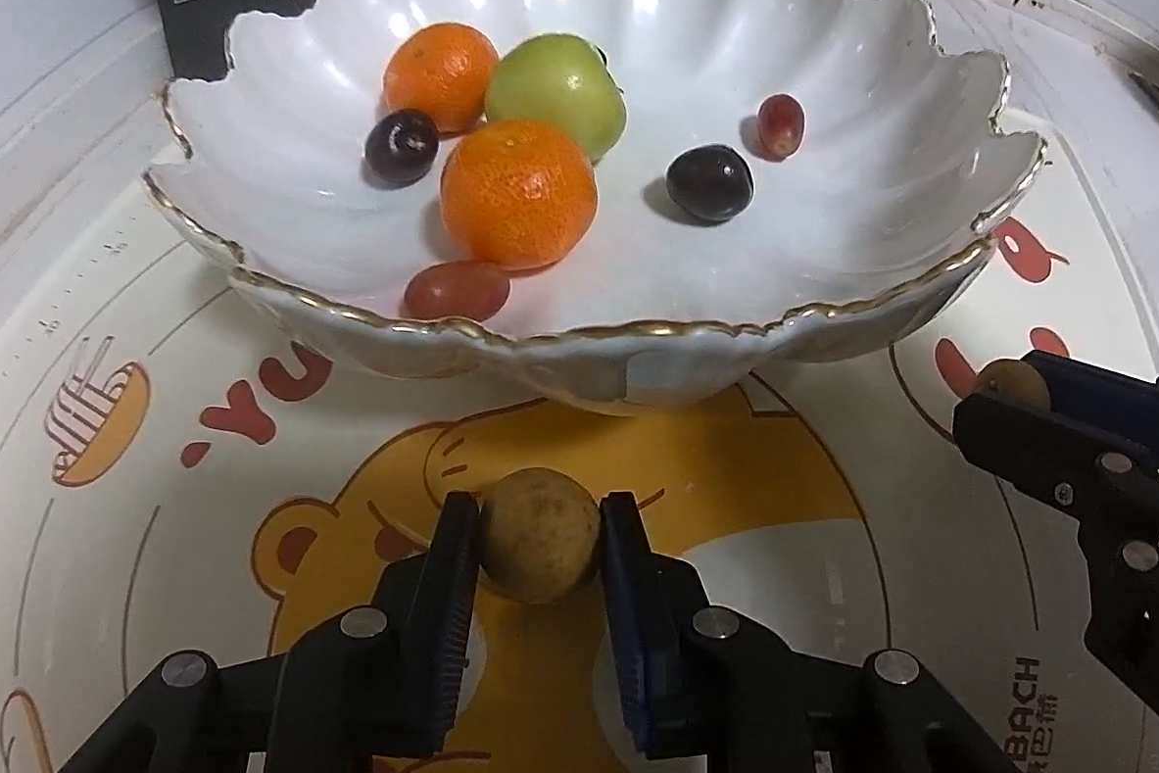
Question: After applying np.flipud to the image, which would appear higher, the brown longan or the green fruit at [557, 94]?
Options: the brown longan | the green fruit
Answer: the brown longan

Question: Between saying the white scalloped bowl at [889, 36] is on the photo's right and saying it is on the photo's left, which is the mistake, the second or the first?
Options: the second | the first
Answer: the second

